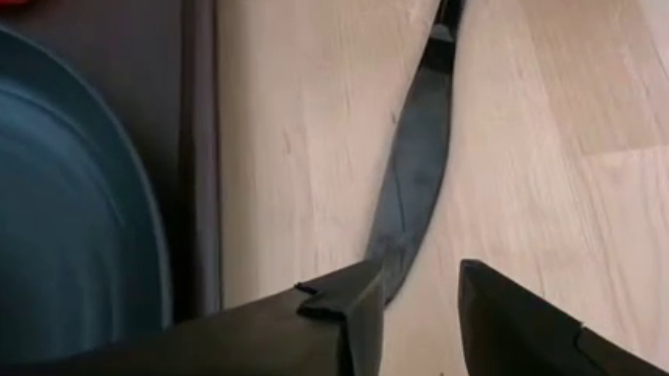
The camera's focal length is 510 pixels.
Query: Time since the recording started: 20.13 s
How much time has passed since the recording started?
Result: 20.13 seconds have passed since the recording started.
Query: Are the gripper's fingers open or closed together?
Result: Open
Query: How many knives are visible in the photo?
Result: One knife
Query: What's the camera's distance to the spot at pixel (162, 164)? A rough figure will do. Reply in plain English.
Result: The spot at pixel (162, 164) appears at a camera distance of 190 mm.
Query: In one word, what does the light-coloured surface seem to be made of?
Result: Wood
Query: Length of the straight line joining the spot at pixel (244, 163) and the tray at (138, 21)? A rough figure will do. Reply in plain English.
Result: The estimated distance from the tray at (138, 21) to the spot at pixel (244, 163) is 81 mm.
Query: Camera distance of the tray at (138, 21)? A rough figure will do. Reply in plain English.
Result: Relative to the camera, the tray at (138, 21) sits at a depth of 215 mm.
